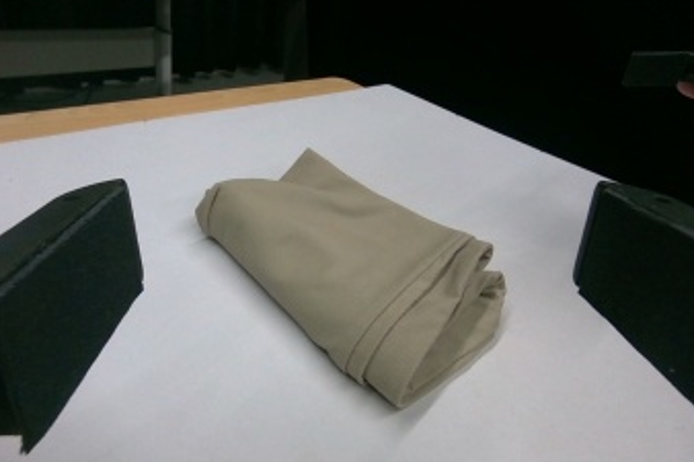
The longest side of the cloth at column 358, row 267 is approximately 18.3 cm.
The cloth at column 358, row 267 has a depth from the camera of 25.3 cm.
